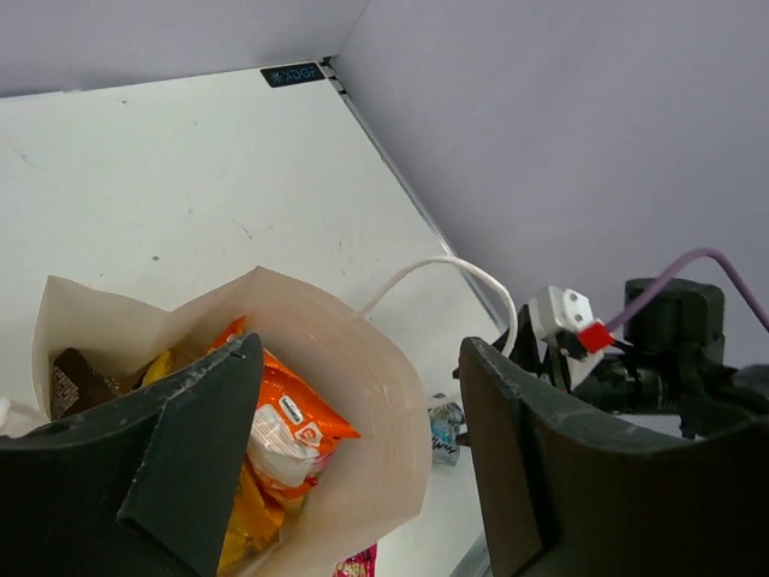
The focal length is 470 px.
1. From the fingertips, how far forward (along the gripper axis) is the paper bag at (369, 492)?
Around 1.4 centimeters forward.
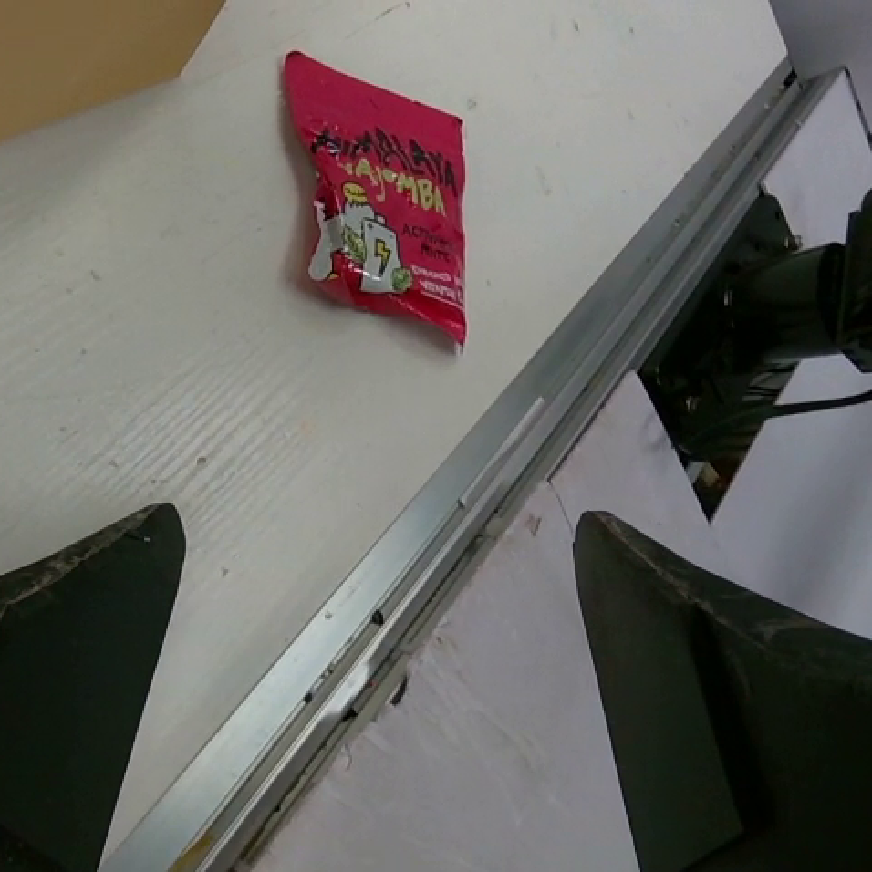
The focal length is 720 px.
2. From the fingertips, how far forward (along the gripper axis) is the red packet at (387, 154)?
Around 18.5 centimeters forward.
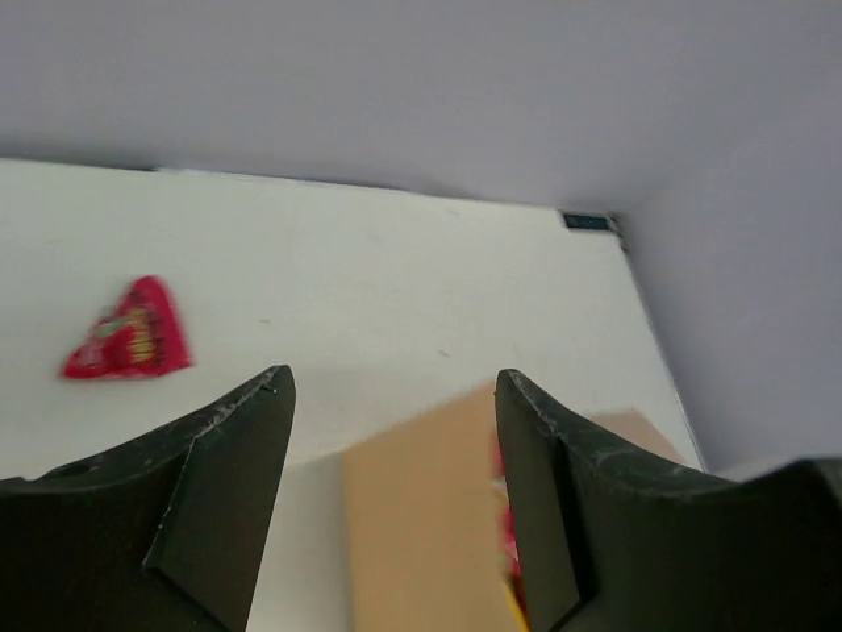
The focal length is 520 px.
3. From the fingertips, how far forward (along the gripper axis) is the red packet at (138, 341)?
Around 18.0 centimeters forward.
